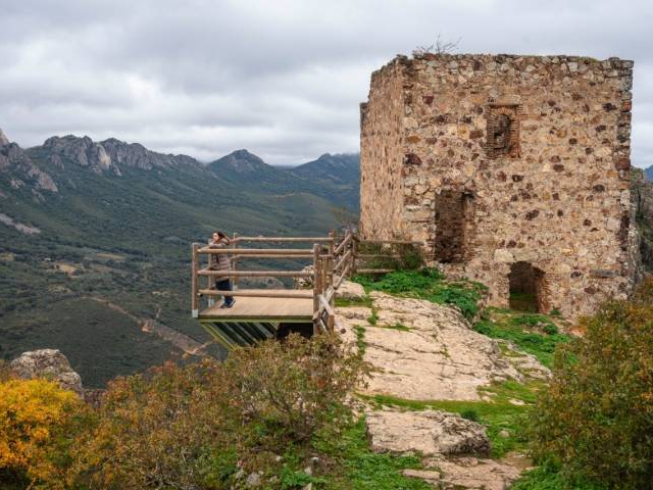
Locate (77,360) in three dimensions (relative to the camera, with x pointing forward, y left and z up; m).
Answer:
(44.70, 17.04, -7.91)

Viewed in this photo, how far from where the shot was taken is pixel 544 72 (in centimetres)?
1420

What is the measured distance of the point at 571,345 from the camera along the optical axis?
20.2 feet

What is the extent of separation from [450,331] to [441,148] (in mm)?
4724

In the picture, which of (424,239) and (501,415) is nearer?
(501,415)

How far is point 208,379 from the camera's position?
721 centimetres

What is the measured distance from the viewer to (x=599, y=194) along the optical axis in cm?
1459

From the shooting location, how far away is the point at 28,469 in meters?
13.2

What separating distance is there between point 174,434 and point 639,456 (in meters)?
4.24

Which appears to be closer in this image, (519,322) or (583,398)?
(583,398)

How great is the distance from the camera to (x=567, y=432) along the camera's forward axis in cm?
519

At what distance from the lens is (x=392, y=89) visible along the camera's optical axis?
48.8ft

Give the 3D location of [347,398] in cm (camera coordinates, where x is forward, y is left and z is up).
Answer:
(782, -25, -183)

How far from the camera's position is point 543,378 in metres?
10.1

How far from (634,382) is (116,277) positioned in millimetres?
79581

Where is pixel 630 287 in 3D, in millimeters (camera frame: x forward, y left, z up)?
(14988, -6870, -959)

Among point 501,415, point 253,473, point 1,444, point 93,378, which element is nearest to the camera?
point 253,473

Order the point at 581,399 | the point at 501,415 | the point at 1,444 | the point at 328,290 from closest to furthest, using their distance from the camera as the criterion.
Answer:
the point at 581,399
the point at 501,415
the point at 328,290
the point at 1,444

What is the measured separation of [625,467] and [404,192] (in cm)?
980

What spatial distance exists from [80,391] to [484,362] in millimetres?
14208

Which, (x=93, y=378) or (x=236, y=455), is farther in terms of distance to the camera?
(x=93, y=378)

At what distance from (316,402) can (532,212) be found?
31.6 feet

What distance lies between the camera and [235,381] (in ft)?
21.7
